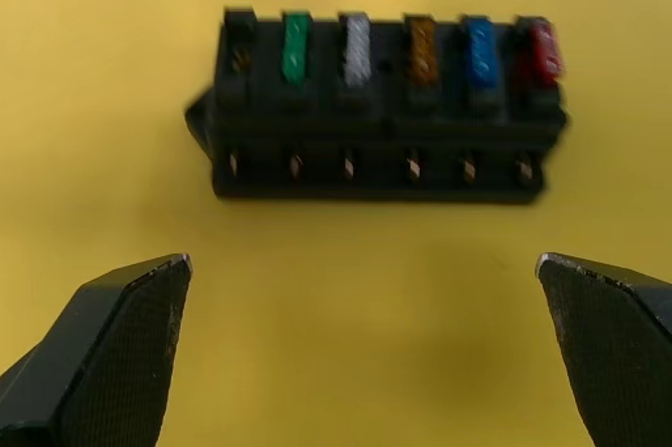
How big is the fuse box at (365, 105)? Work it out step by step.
Actual size: about 10.1 cm
Edge pixels: (194, 102), (564, 109)
Apparent size = sqrt((564 - 194)^2 + (109 - 102)^2) = 370 px
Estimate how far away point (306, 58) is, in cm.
13.1
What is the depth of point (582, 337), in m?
0.084
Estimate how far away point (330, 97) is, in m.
0.129
